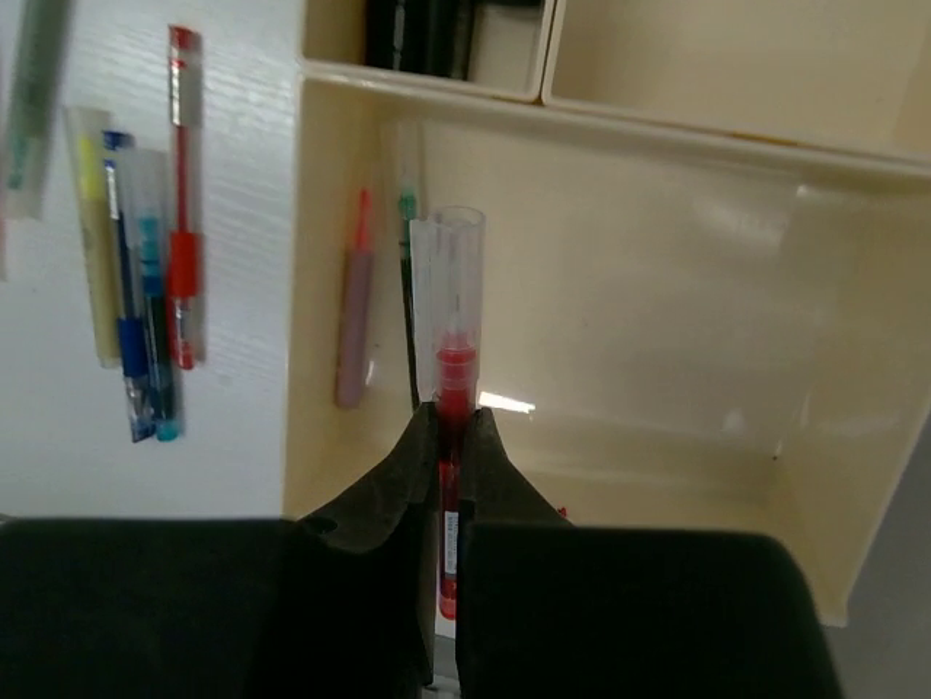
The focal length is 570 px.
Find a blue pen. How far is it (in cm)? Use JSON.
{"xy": [131, 331], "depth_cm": 26.9}
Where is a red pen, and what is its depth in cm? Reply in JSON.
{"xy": [185, 42], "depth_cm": 23.4}
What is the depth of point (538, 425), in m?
0.276
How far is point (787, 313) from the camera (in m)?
0.253
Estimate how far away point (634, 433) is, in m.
0.275
